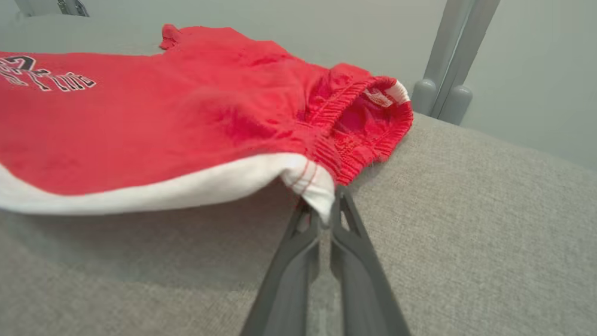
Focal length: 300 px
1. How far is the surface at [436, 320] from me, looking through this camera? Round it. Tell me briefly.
Depth: 5 inches.
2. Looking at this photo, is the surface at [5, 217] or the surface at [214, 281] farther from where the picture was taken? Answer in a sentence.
The surface at [5, 217] is the farther one.
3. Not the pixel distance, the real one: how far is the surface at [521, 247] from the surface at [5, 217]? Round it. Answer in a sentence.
My estimate is 12 inches.
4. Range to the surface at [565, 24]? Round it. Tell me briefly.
Looks like 15 inches.
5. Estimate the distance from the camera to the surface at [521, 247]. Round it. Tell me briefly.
Depth: 6 inches.
